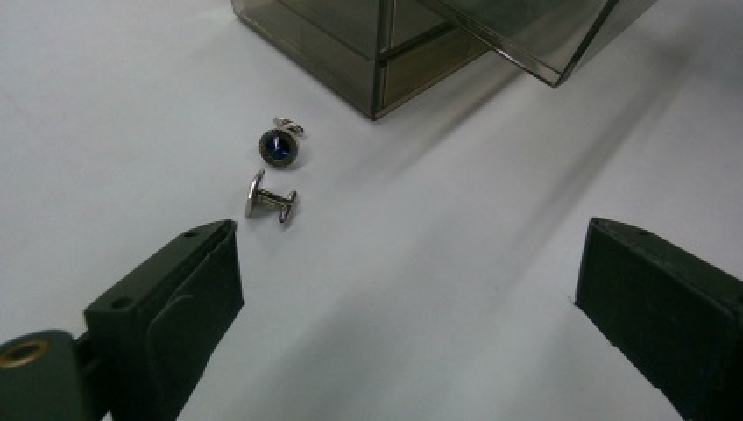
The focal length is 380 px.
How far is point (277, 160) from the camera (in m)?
0.178
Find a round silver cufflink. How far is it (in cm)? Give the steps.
Pixel: (277, 144)
Endpoints: (264, 131), (296, 153)
Apparent size = √((296 − 264)² + (153 − 131)²) = 39 px
Physical size ≈ 1.7 cm
Distance = focal length × physical size ÷ apparent size = 380 × 1.7 ÷ 39 = 16.6 cm
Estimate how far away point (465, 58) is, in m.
0.230
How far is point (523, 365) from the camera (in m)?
0.141
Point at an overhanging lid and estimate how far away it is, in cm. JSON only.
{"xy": [547, 34], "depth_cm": 11.5}
